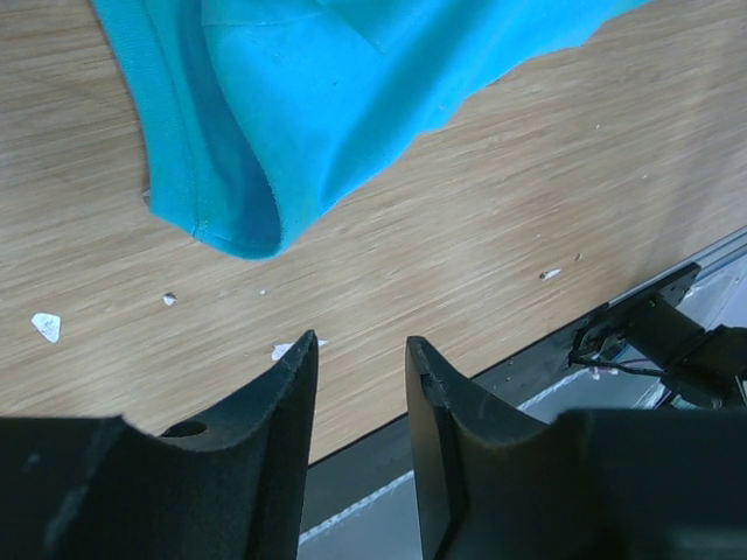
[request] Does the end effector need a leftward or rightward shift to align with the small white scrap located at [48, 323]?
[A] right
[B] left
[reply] B
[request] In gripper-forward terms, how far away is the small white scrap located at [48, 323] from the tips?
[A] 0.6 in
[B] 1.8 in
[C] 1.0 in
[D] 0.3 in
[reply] C
